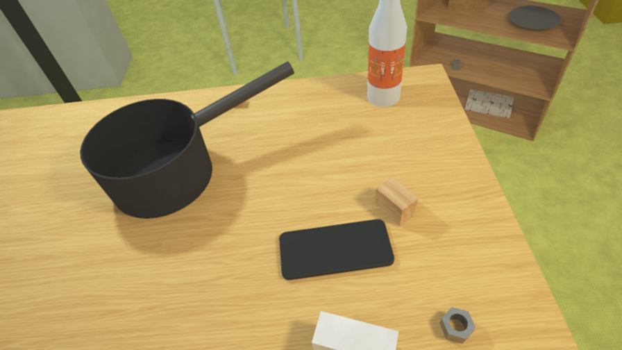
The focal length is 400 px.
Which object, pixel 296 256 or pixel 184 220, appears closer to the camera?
pixel 296 256

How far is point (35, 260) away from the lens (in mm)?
578

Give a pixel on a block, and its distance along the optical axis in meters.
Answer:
(396, 201), 0.545 meters

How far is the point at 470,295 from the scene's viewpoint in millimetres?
493

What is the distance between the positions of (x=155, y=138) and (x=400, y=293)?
479 mm

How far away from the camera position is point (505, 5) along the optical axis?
1640 millimetres

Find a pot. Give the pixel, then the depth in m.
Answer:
(155, 144), 0.712 m

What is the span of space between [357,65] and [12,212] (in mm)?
1851

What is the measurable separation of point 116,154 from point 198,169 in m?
0.164

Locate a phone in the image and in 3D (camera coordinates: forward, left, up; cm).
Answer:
(334, 249), at (54.1, -3.2, -10.0)

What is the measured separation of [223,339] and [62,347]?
198mm

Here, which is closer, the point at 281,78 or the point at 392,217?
the point at 392,217

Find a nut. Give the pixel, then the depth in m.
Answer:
[461,318], 0.467 m

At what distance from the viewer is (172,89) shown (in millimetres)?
2210

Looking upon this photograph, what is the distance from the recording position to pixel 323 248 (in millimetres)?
543

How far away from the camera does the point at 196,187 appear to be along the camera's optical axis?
616 millimetres

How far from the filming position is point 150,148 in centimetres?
70.7

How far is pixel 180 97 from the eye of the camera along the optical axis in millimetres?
804

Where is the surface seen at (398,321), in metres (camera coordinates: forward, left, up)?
(0.480, -0.103, -0.173)

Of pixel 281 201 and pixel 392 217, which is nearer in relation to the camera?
pixel 392 217

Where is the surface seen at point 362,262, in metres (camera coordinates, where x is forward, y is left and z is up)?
(0.525, -0.067, -0.113)
